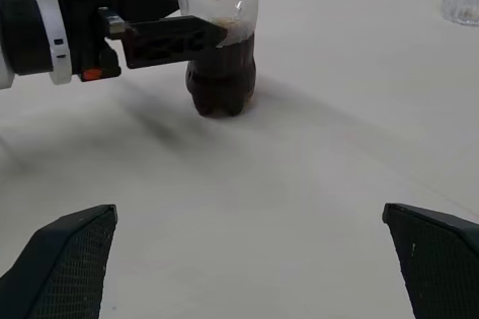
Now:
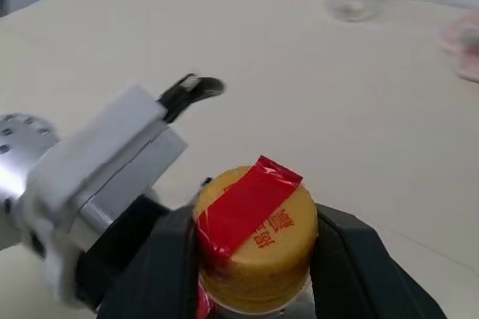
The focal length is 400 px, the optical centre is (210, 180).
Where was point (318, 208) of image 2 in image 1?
on the gripper
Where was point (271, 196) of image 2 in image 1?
moved
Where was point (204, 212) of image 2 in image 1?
moved
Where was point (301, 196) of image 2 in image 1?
moved
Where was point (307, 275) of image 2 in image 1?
on the gripper
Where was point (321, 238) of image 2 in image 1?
on the gripper
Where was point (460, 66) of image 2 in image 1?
out of view
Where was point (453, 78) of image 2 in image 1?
out of view
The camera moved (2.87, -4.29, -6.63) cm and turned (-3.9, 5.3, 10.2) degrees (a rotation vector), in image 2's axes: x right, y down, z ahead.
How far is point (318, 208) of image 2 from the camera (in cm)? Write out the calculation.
Match in image 1: it moves with the camera, so can't triangulate
Depth by eye ≈ 9.2 cm
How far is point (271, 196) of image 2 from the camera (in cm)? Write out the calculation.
Match in image 1: it moved, so can't triangulate
Depth by eye ≈ 8.7 cm
